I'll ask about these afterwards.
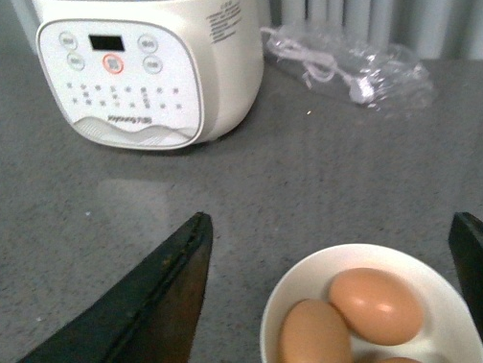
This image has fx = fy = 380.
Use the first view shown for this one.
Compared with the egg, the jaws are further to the left in the image.
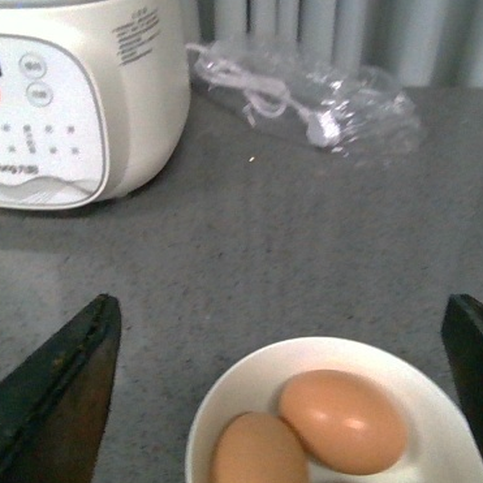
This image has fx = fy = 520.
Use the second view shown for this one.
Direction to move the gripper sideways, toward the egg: right.
